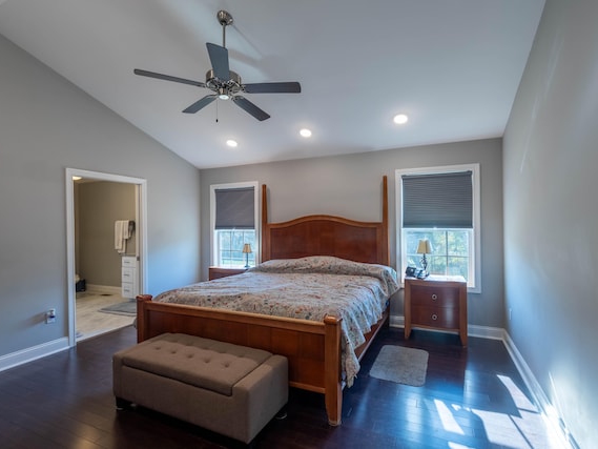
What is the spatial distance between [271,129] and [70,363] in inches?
137

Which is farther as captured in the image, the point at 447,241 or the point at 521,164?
the point at 447,241

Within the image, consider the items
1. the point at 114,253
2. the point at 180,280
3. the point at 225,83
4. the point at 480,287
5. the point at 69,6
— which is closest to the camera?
the point at 225,83

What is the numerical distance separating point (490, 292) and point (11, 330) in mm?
5355

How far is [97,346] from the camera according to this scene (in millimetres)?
3700

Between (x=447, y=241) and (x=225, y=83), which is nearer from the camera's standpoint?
(x=225, y=83)

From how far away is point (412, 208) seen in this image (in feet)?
13.5

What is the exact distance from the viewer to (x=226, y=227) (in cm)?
554

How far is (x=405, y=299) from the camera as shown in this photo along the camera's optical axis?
3685mm

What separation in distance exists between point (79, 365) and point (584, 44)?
4773 millimetres

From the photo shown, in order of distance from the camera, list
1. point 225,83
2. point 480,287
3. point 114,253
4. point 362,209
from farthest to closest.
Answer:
1. point 114,253
2. point 362,209
3. point 480,287
4. point 225,83

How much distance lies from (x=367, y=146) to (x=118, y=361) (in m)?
3.67

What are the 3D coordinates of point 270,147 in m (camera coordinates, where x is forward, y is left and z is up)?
(4.66, 0.42, 1.17)

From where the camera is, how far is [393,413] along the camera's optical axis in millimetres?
2219

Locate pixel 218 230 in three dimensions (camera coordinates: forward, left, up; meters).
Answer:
(5.68, 1.47, -0.12)

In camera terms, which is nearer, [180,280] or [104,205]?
[180,280]

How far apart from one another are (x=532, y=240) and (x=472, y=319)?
1689mm

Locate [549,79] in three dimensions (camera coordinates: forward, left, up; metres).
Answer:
(2.07, -1.76, 1.02)

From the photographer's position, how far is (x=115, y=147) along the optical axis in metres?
4.31

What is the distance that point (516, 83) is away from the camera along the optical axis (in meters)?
2.84

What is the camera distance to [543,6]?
2142mm

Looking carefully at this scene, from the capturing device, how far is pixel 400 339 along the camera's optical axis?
3695 mm

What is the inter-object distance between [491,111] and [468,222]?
133 cm
